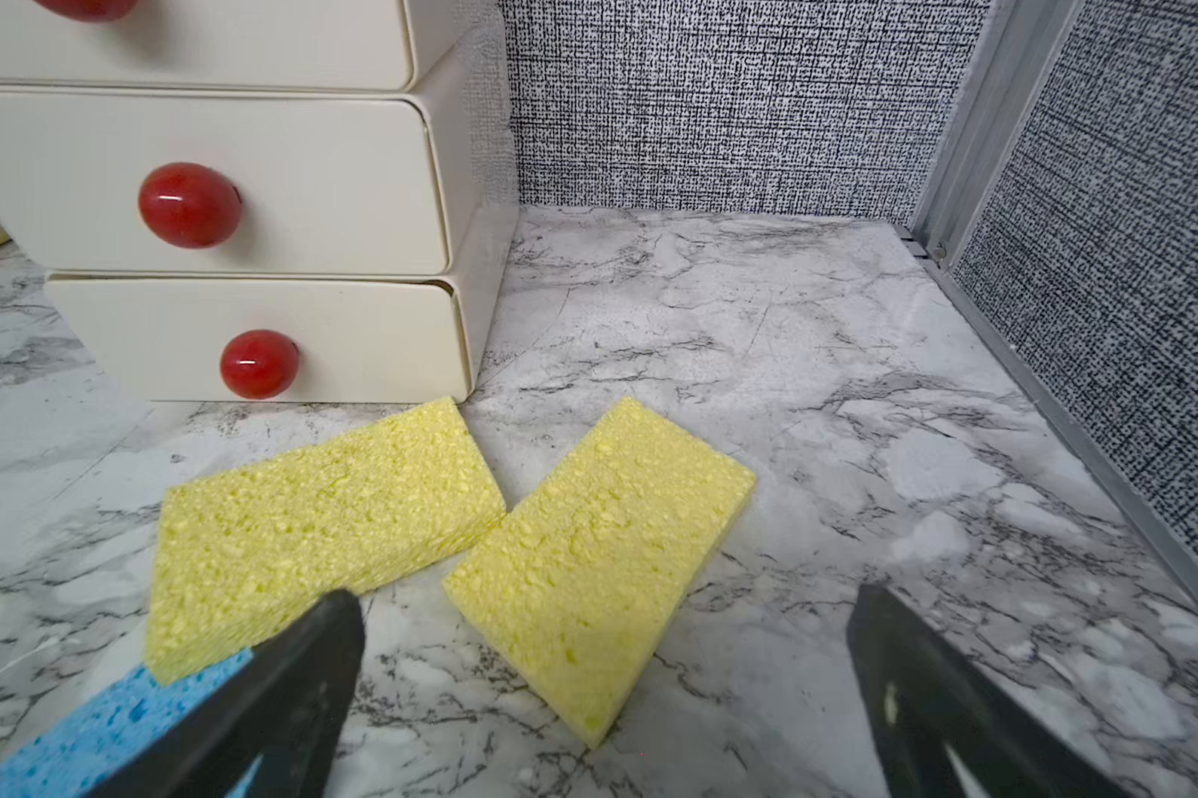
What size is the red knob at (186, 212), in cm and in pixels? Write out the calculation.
Actual size ≈ 2.9 cm
Edges: (176, 246), (202, 166)
Size in pixels = √((202 − 176)² + (246 − 166)²) = 84 px
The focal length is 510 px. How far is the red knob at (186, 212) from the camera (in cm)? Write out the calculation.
Distance from the camera = focal length × actual size ÷ size in pixels = 510 × 2.9 ÷ 84 = 17.6 cm
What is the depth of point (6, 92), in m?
0.169
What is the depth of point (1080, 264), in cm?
34.3
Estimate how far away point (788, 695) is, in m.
0.174
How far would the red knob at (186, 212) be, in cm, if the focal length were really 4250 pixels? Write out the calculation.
Distance from the camera = focal length × actual size ÷ size in pixels = 4250 × 2.9 ÷ 84 = 146.7 cm
